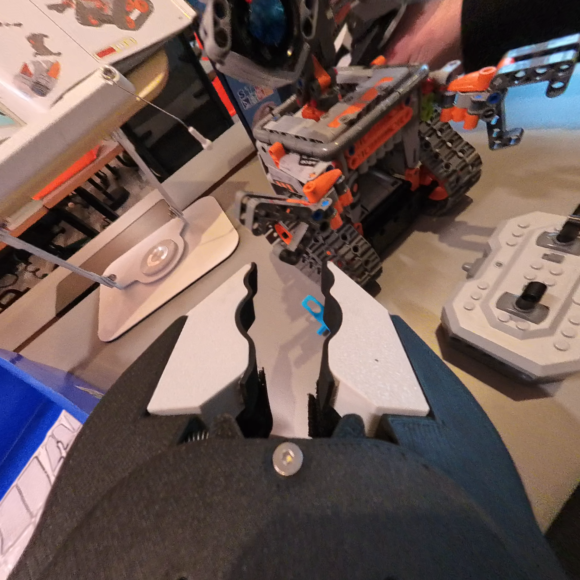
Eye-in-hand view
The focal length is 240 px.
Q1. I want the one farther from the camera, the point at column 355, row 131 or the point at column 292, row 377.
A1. point at column 292, row 377

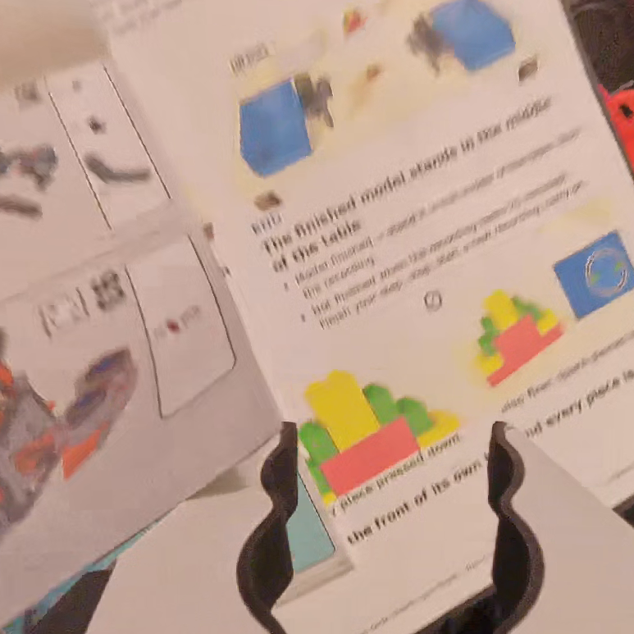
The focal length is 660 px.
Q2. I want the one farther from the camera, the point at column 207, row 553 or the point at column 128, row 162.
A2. point at column 128, row 162

